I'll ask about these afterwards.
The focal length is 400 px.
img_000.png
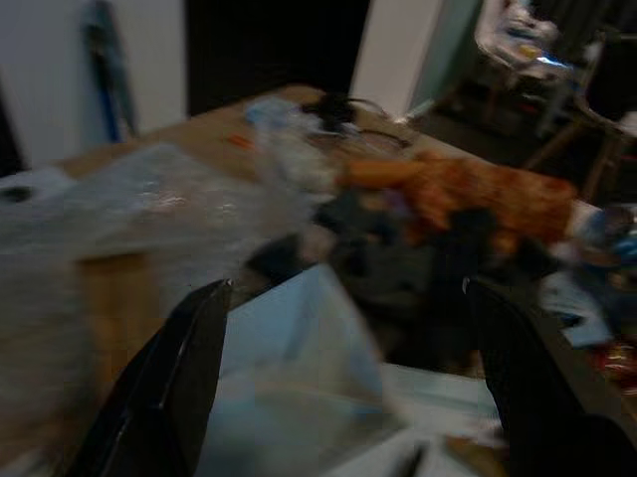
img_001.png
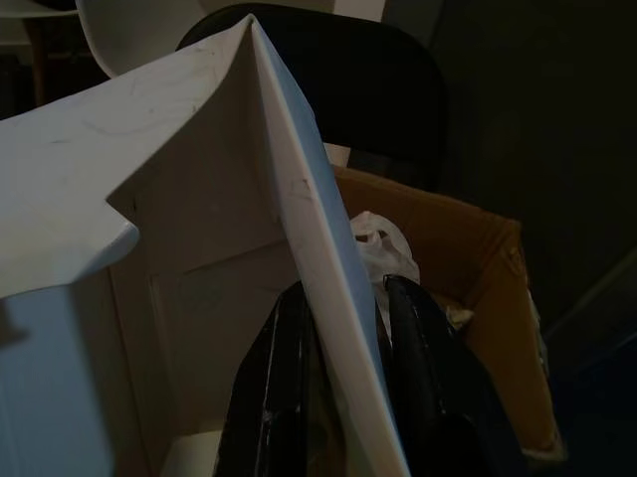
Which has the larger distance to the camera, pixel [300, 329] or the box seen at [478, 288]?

the box seen at [478, 288]

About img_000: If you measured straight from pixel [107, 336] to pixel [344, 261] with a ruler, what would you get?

13.9 cm

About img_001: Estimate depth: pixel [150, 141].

7.5 cm

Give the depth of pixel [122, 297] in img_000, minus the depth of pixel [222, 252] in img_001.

7.2 cm

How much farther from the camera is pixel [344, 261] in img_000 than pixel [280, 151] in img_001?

18.8 cm

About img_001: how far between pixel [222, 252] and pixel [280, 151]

6.9 cm

